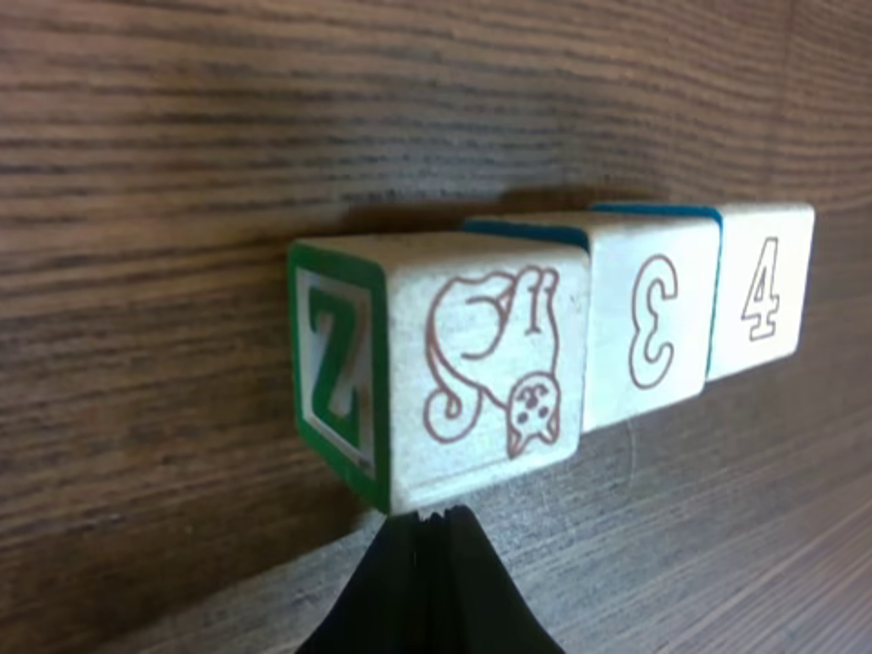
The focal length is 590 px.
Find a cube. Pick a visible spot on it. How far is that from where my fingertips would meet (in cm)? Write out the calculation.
Where the fingertips would meet: pixel (433, 537), depth ≈ 9.5 cm
Cube: pixel (438, 317), depth ≈ 6.4 cm
Forward = object depth - fingertip depth = 6.4 - 9.5 = -3.1 cm
Right of the fingertips ≈ 0.1 cm
Down from the fingertips ≈ -3.5 cm
Total distance = sqrt(forward^2 + right^2 + down^2) = sqrt((-3.1)^2 + 0.1^2 + (-3.5)^2) = 4.7 cm
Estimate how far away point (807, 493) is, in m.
0.202
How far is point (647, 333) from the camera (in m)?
0.085
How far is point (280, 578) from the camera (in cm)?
9.4
